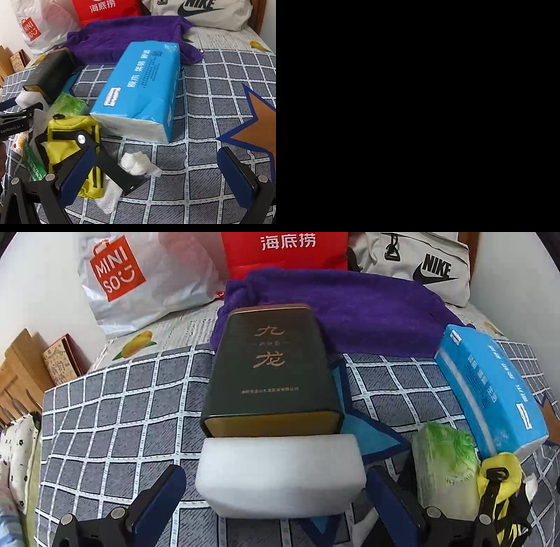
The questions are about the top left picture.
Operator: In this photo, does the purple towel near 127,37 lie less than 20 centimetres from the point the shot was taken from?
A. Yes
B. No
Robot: B
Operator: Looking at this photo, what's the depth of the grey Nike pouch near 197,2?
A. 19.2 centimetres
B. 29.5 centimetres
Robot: B
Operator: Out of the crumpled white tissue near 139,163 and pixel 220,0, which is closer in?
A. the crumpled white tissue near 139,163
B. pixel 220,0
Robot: A
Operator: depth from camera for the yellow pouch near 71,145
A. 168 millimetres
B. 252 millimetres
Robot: A
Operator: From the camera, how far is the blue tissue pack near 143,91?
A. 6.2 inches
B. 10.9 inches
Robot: A
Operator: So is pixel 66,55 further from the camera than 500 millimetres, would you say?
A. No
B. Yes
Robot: A
